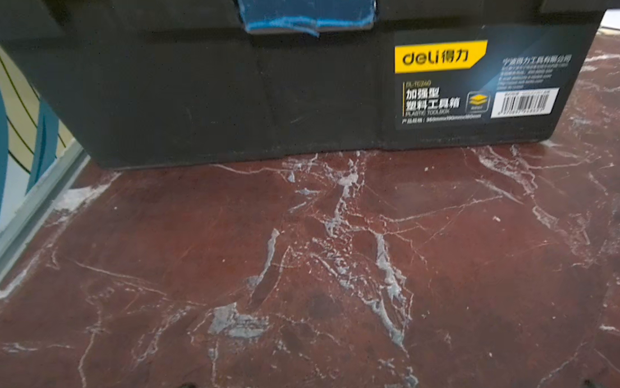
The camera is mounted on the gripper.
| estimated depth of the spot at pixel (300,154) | 28.8cm |
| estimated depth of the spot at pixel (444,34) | 19.7cm |
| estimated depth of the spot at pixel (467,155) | 26.0cm |
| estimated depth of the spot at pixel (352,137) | 26.6cm |
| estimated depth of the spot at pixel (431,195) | 24.3cm |
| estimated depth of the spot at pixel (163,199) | 28.2cm |
